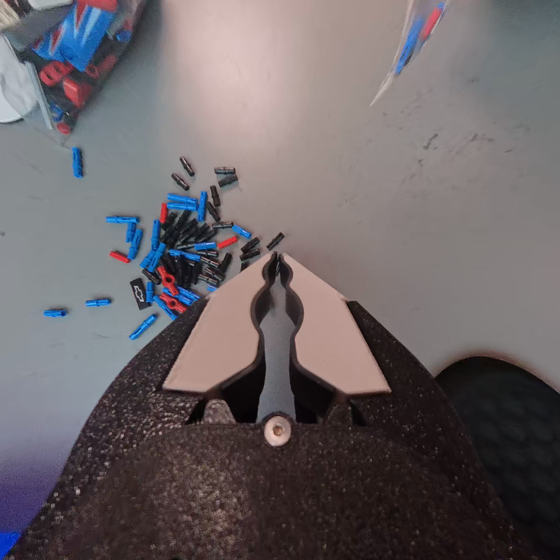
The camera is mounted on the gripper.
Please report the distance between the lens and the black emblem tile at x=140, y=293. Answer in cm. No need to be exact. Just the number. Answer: 18
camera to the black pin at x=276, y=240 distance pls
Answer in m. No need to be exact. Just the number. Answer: 0.18
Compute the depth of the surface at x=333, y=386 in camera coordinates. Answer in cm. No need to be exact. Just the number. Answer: 7
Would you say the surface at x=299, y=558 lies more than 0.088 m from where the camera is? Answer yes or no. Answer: no
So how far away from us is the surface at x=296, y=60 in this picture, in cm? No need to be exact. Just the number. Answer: 20
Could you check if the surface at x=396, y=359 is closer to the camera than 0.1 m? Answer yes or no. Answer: yes
